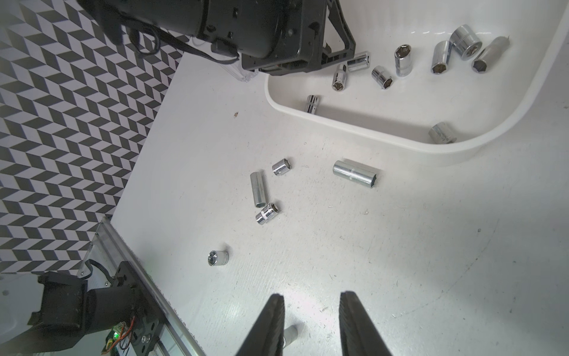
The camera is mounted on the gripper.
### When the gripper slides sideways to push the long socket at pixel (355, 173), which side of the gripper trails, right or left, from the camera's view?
left

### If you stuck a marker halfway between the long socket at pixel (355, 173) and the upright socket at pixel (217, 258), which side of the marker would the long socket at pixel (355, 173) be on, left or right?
right

